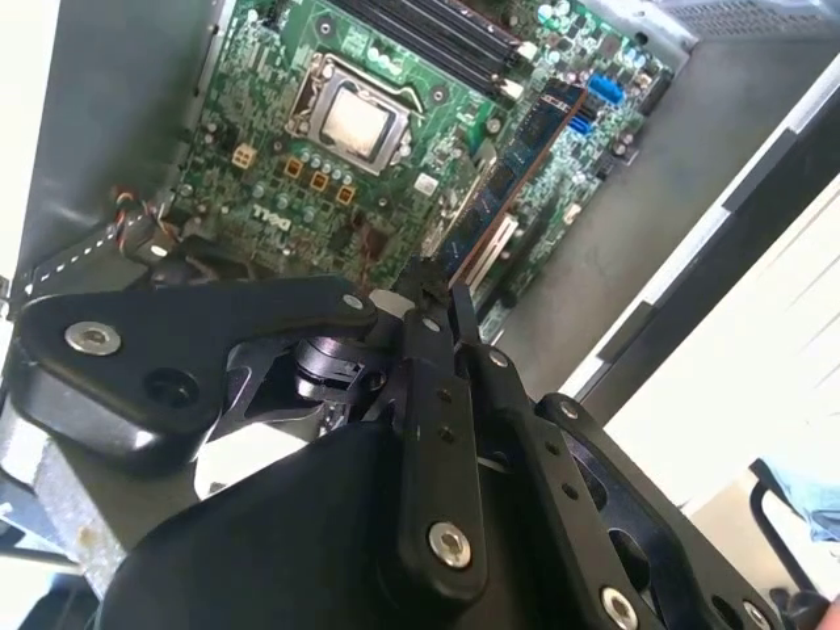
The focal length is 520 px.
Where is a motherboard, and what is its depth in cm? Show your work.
Location: (362, 127)
Opposite edges: (214, 70), (592, 194)
Apparent span = √((592 - 214)² + (194 - 70)²) = 398 px
Actual span ≈ 25.0 cm
Distance from the camera = focal length × actual span / apparent span = 520 × 25.0 / 398 = 32.7 cm
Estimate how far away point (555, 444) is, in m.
0.09
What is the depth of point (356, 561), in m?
0.06
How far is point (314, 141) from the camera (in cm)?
32.5
